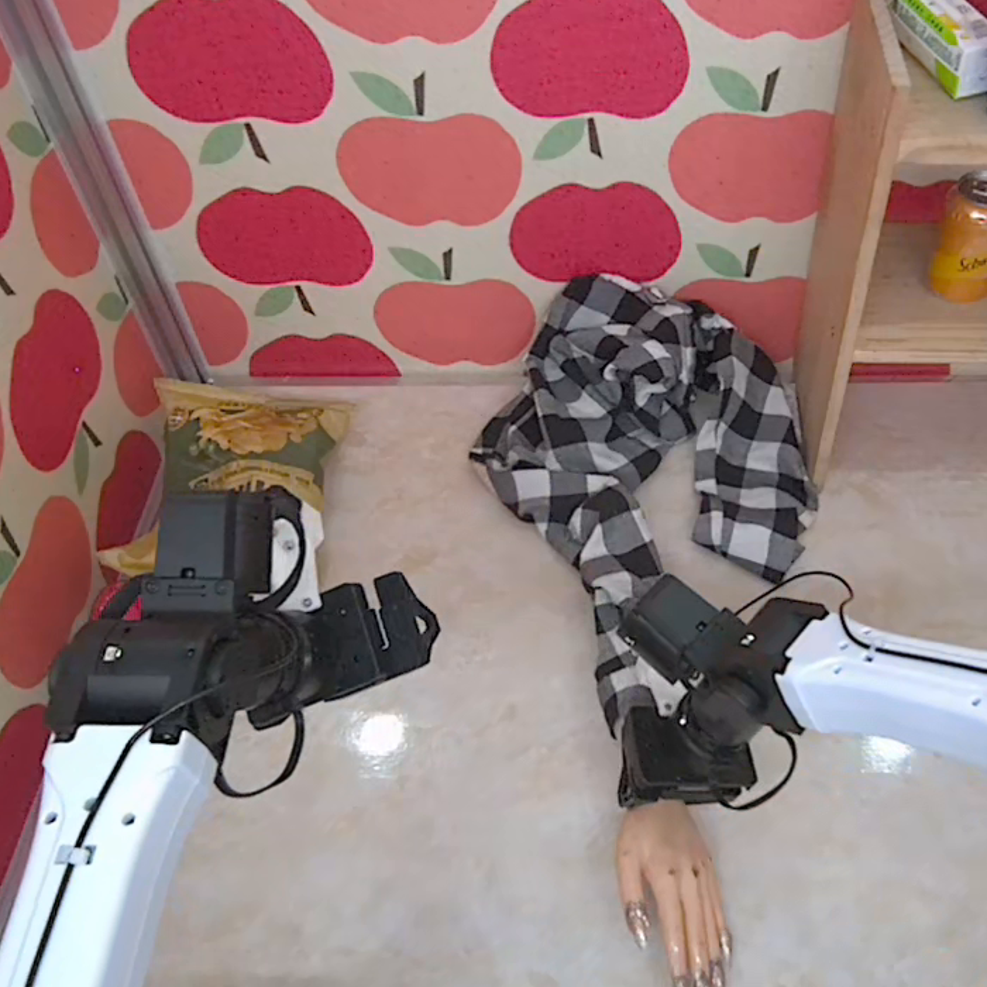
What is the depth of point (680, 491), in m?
1.130
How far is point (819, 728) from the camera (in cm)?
64.9
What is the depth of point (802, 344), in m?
1.199
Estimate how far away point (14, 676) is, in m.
0.915
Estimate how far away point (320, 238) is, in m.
1.123
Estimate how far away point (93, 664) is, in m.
0.493
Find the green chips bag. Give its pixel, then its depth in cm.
(216, 439), 106.8 cm
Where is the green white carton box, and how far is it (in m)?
(945, 33), 0.834 m
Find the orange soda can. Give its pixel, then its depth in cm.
(970, 241), 94.2 cm
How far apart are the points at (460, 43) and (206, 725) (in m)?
0.700
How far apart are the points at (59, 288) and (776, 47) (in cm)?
72.2
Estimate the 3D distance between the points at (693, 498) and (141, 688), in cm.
70.9
